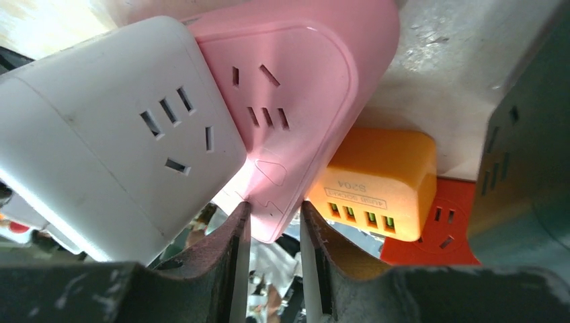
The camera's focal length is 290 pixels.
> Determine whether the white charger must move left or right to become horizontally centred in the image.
right
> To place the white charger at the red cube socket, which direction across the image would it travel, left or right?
right
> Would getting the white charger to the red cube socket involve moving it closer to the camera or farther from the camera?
farther
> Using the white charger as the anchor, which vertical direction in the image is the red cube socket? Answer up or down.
down
